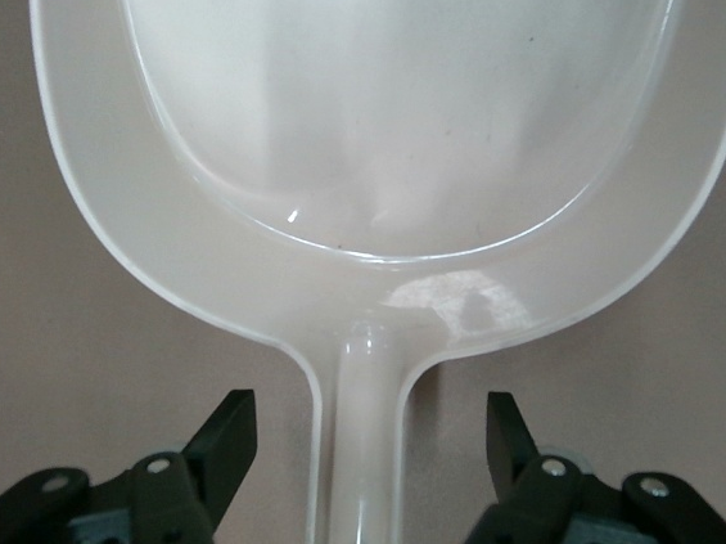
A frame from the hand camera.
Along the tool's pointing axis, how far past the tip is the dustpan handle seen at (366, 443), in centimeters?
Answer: 1.6
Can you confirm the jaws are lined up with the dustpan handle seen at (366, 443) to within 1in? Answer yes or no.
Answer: Yes
